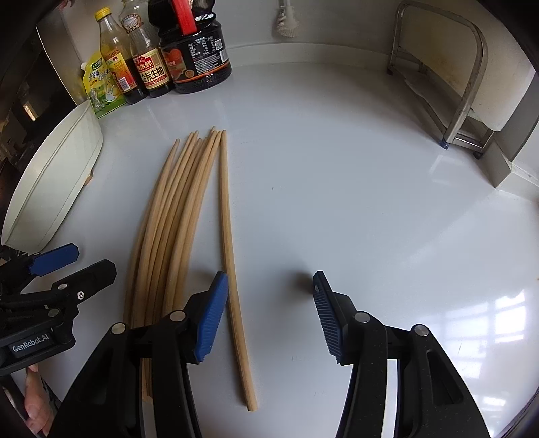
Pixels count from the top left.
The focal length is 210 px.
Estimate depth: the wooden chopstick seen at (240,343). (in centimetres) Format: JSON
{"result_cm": 11.2}
